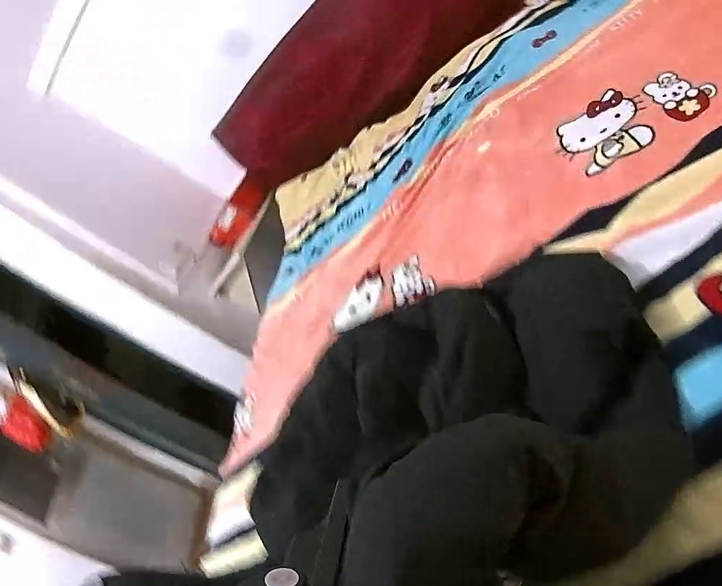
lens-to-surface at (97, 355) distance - 5.5 feet
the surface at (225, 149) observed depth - 5.7 feet
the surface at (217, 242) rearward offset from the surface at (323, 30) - 1.5 feet
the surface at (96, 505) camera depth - 6.4 feet
